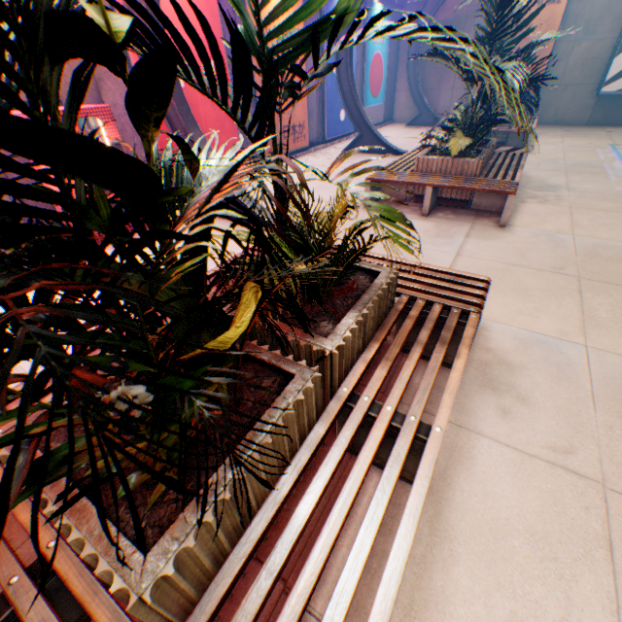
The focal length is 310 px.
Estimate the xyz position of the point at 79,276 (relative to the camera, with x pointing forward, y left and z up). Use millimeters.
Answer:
(940, 701, 104)

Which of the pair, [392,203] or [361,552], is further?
[392,203]

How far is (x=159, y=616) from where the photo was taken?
1.15 meters

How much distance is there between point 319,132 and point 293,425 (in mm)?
12842

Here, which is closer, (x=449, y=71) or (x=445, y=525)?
(x=445, y=525)

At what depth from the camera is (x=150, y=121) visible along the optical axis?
3.08 feet

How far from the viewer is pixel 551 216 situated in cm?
576

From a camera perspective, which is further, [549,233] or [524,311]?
[549,233]

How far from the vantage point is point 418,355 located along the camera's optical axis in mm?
2213

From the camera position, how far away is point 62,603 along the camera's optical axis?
146 cm

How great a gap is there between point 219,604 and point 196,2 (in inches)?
379

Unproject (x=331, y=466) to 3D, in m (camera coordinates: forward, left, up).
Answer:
(1.61, -0.11, -0.80)

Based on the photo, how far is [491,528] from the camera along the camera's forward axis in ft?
6.17

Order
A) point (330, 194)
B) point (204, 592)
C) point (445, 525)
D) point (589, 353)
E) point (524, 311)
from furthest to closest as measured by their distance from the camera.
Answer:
1. point (330, 194)
2. point (524, 311)
3. point (589, 353)
4. point (445, 525)
5. point (204, 592)

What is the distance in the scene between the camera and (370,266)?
268 centimetres

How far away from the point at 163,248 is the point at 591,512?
9.21 feet

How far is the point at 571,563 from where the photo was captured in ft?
5.68

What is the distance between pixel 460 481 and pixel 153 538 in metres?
1.88

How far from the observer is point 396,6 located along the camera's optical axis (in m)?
14.5

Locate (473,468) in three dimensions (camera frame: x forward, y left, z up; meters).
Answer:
(2.17, -1.13, -1.10)

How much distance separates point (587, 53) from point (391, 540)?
775 inches

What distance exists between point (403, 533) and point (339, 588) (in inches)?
13.6

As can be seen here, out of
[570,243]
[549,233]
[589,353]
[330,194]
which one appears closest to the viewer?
[589,353]
